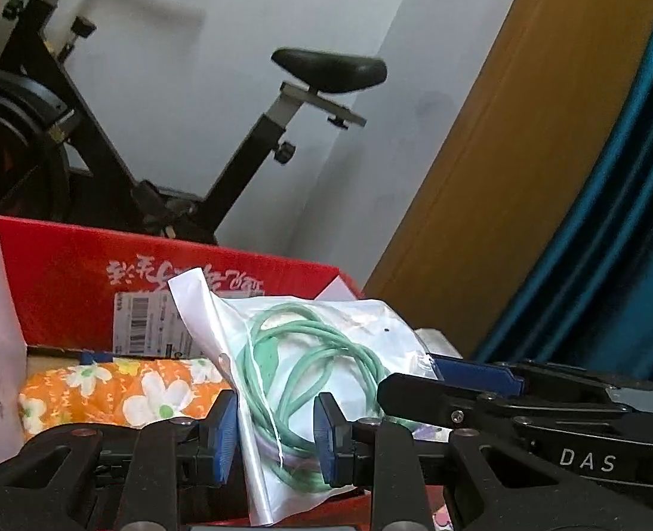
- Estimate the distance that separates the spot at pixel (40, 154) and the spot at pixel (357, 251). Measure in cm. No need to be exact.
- 75 cm
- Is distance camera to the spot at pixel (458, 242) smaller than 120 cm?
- yes
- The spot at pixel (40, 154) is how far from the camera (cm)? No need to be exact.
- 79 cm
